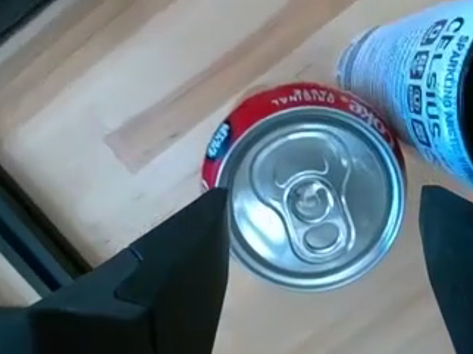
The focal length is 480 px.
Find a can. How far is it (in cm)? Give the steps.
Location: (304, 160)
Edge pixels: (270, 90), (349, 282)
Apparent size = sqrt((349 - 270)**2 + (282 - 90)**2) = 208 px
True size ~ 6.0 cm
Distance from the camera = focal length * true size / apparent size = 480 * 6.0 / 208 = 13.8 cm
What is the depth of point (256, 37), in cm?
24.7
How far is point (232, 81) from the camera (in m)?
0.249
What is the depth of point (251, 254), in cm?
13.5
